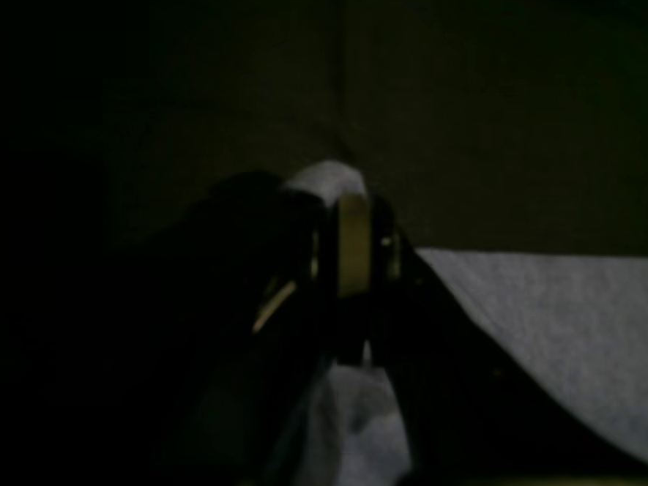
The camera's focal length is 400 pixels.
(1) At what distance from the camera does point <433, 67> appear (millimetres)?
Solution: 222
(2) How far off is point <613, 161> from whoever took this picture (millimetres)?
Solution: 247
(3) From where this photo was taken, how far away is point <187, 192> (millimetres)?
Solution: 160
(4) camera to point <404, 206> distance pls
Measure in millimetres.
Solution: 188
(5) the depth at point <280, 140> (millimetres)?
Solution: 179
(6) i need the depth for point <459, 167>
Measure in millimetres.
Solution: 206
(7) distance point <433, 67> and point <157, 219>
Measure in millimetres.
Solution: 168
